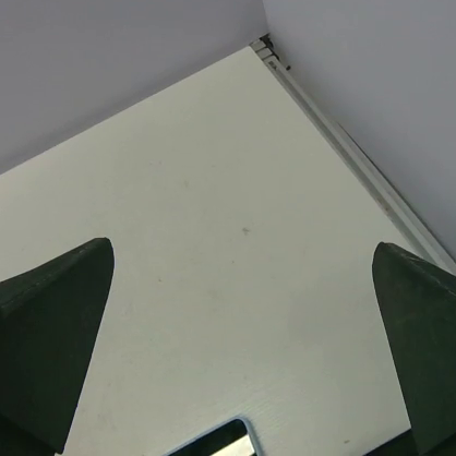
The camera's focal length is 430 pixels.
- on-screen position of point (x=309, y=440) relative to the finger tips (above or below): below
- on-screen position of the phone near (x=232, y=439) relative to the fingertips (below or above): below
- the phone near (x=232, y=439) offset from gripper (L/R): left: 2 cm
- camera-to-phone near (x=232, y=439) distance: 49 cm
